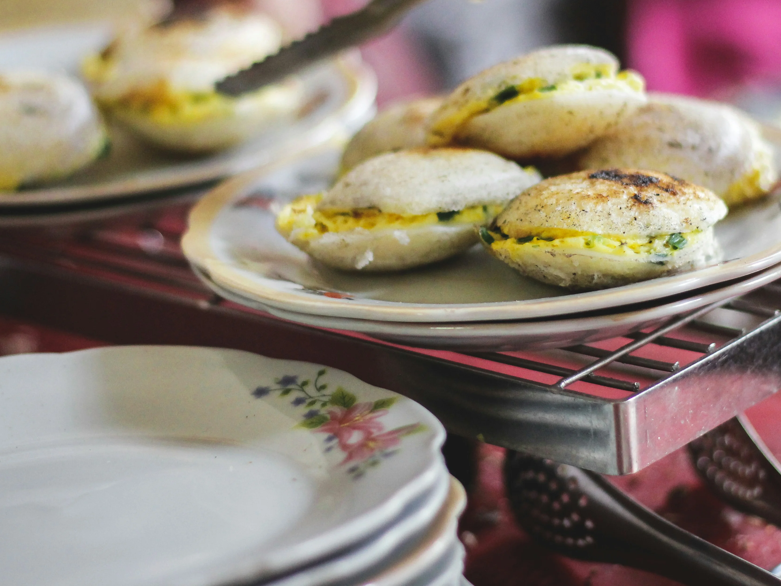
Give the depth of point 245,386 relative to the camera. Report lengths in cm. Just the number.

47

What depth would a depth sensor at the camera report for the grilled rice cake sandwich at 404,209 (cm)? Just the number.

50

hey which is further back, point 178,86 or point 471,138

point 178,86

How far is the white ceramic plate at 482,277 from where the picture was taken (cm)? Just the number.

51

